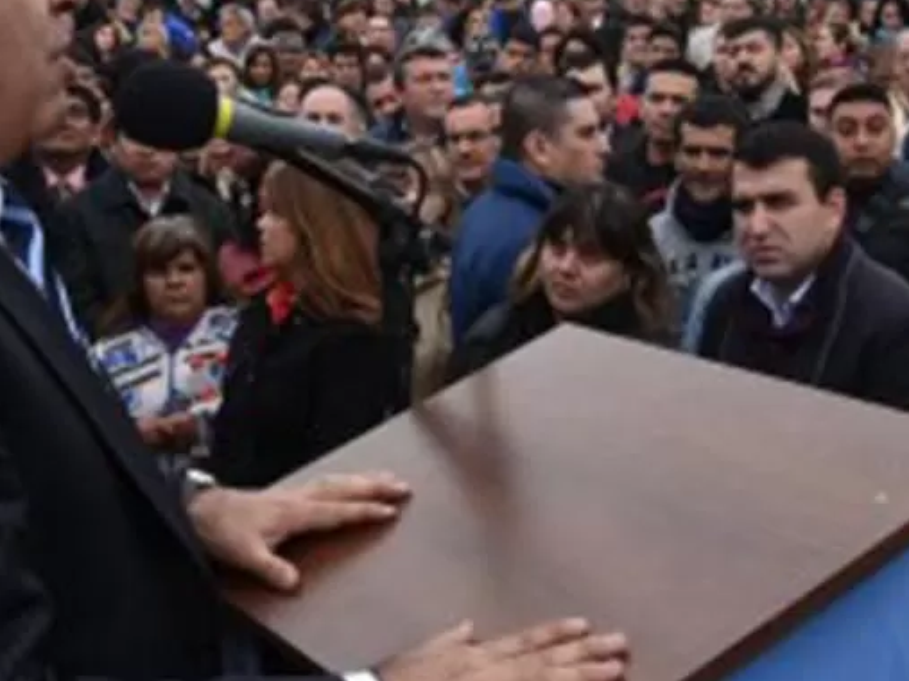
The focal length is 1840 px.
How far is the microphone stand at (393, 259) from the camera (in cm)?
210.2
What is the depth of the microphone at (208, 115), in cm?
199.4
